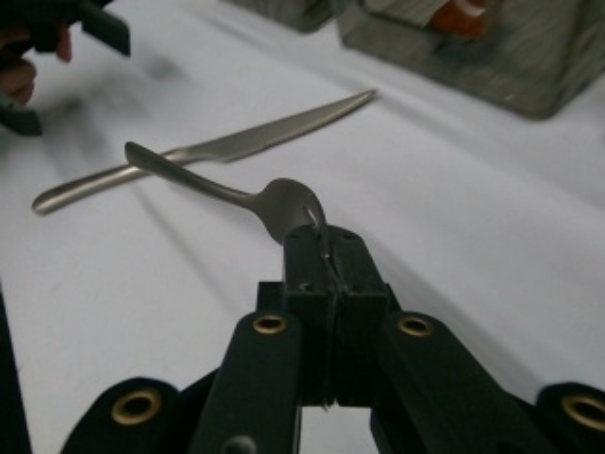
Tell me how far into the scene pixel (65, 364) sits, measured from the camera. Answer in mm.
I'd say 188 mm.
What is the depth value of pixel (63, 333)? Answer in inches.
Depth: 7.8 in.
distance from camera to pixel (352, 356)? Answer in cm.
Close to 7.5 cm.
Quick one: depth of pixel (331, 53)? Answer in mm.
Roughly 281 mm.
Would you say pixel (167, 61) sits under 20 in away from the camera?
yes
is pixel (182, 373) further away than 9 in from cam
no
